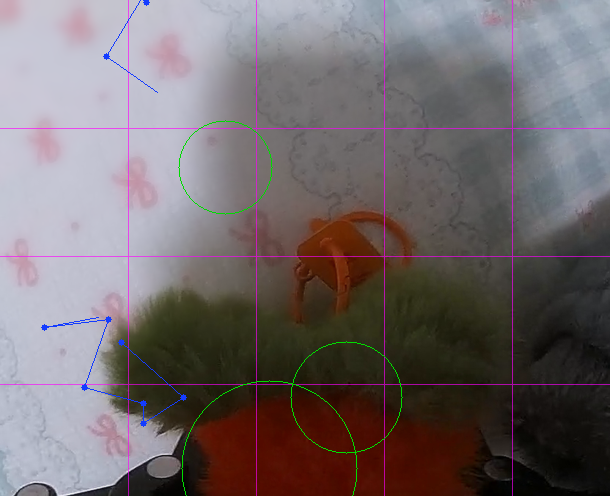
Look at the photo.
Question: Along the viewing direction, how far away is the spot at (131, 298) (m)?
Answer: 0.121

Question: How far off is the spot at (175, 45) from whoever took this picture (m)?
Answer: 0.122

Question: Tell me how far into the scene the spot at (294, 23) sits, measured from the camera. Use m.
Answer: 0.120

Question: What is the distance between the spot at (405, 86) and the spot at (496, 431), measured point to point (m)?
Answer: 0.100

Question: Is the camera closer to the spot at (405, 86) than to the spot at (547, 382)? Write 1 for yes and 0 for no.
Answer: 0

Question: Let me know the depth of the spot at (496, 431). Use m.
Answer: 0.112

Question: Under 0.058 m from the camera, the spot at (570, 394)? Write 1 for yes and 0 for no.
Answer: 0

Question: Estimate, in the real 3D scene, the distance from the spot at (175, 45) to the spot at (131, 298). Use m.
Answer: 0.075

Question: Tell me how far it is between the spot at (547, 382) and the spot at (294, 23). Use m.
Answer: 0.118

